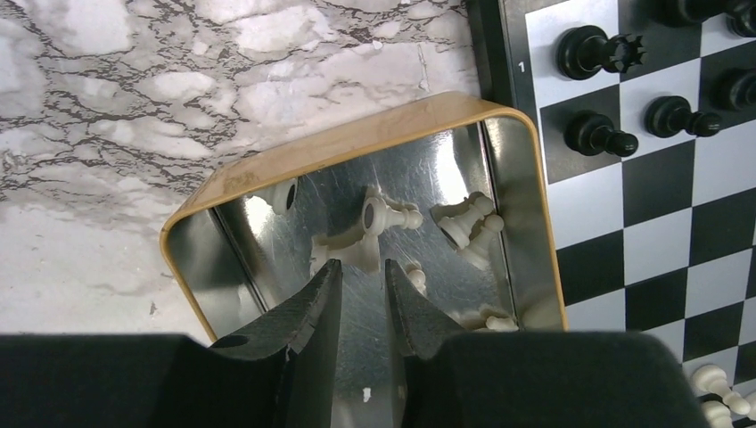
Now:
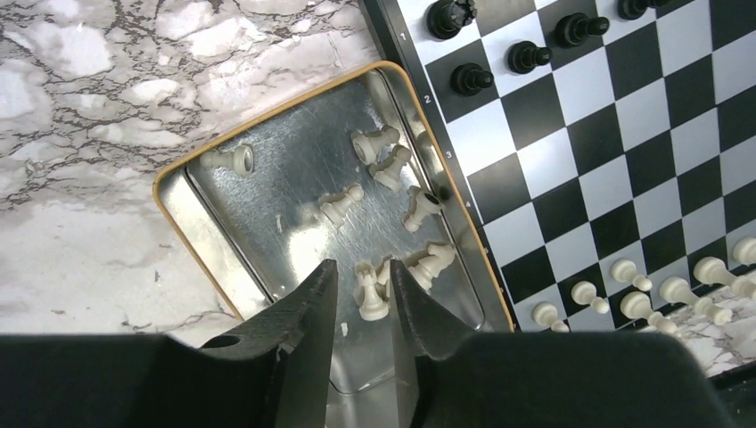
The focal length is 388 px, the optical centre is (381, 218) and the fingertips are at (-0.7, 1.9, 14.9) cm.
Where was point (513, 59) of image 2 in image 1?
[656, 117]
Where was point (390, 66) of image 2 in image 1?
[517, 117]
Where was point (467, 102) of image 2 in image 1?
[580, 161]
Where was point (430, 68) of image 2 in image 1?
[545, 112]
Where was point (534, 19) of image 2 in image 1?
[694, 68]
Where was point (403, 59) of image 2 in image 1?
[515, 96]
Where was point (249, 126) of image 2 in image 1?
[307, 171]
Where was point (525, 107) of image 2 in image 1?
[650, 177]
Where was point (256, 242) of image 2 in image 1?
[281, 287]
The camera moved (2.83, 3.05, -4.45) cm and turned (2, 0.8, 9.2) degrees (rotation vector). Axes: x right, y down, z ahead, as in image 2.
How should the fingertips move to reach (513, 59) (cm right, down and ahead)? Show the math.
In image 1: (656, 117)
Lens distortion: small
Without the rotation = (656, 117) rotated by (-2, -0.8, -9.2) degrees = (627, 91)
Shift in x = 627 − 513 = 114 px
Pixels from centre = 627 − 381 = 246 px
Depth = (focal length × move right − pixels from centre × move ahead) / shift = (388 × 2.83 − 246 × (-4.45)) / 114 = (1098.04 − (-1094.7)) / 114 = 2192.74 / 114 = 19.2 cm
Right of the camera = (x − centre x) × depth / focal length = (513 − 381) × 19.2 / 388 = 6.5 cm
Down from the camera = (y − centre y) × depth / focal length = (59 − 218) × 19.2 / 388 = -7.9 cm
Offset = (right, down, depth) − fingertips = (6.5, -7.9, 19.2) − (-0.7, 1.9, 14.9) = (7.2, -9.8, 4.3) cm
Between the fingers? no
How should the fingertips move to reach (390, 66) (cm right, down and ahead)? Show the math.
In image 1: (517, 117)
Lens distortion: small
Without the rotation = (517, 117) rotated by (-2, -0.8, -9.2) degrees = (493, 112)
Shift in x = 493 − 390 = 103 px
Pixels from centre = 493 − 381 = 112 px
Depth = (focal length × move right − pixels from centre × move ahead) / shift = (388 × 2.83 − 112 × (-4.45)) / 103 = (1098.04 − (-498.4)) / 103 = 1596.44 / 103 = 15.5 cm
Right of the camera = (x − centre x) × depth / focal length = (390 − 381) × 15.5 / 388 = 0.4 cm
Down from the camera = (y − centre y) × depth / focal length = (66 − 218) × 15.5 / 388 = -6.1 cm
Offset = (right, down, depth) − fingertips = (0.4, -6.1, 15.5) − (-0.7, 1.9, 14.9) = (1.1, -8.0, 0.6) cm
Between the fingers? no
